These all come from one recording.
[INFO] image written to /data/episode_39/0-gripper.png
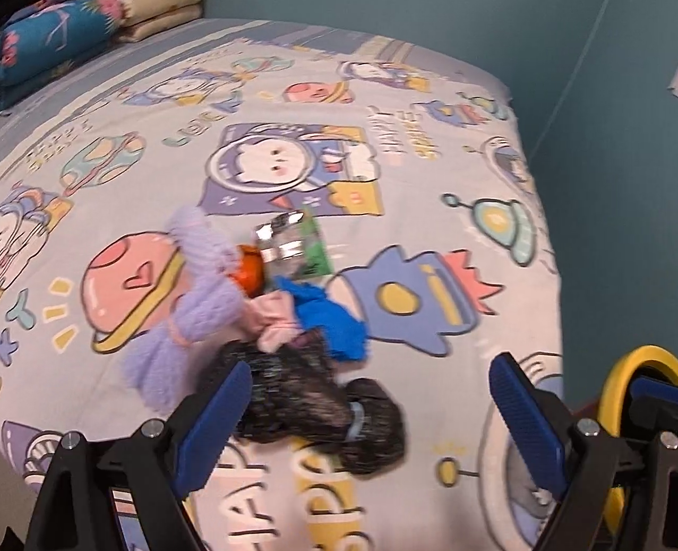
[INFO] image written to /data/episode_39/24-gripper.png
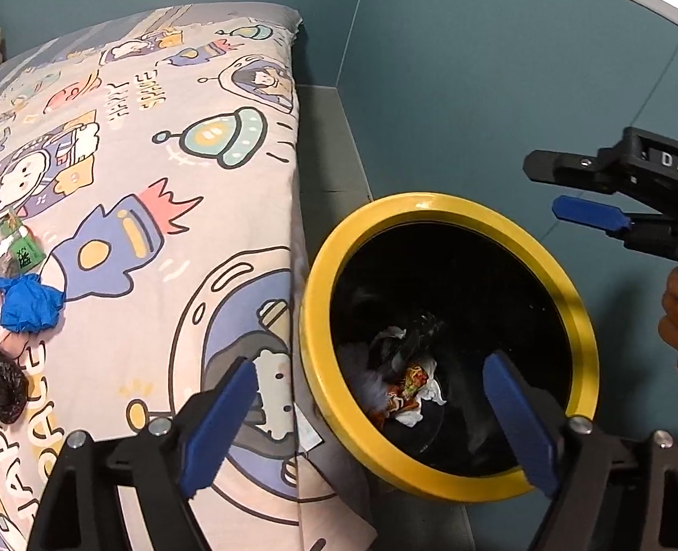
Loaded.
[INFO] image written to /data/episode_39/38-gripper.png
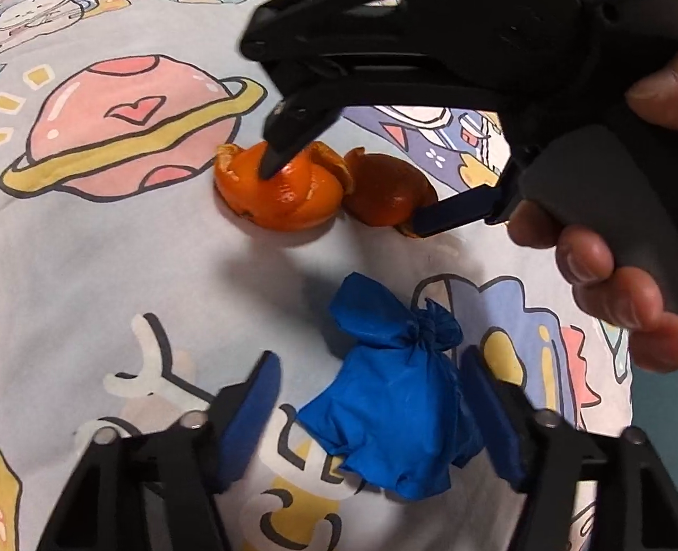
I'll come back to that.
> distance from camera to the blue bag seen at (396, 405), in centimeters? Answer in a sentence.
From the look of it, the blue bag seen at (396, 405) is 10.8 centimeters from the camera.
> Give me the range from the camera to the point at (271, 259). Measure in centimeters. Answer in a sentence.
From the viewpoint of this photo, the point at (271, 259) is 15.1 centimeters away.
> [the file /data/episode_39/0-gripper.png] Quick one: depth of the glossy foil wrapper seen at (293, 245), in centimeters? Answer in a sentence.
The distance between the lens and the glossy foil wrapper seen at (293, 245) is 30.3 centimeters.
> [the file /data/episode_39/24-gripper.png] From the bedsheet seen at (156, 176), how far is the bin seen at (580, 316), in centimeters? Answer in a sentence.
The bin seen at (580, 316) lies at a distance from the bedsheet seen at (156, 176) of about 50.3 centimeters.
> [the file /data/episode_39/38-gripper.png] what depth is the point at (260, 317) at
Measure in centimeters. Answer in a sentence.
From the look of it, the point at (260, 317) is 13.6 centimeters from the camera.
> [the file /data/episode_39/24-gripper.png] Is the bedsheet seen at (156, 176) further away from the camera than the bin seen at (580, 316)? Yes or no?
yes
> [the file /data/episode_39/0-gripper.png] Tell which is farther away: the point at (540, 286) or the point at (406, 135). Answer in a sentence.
Of the pair the point at (540, 286) and the point at (406, 135), the one farther out is the point at (406, 135).
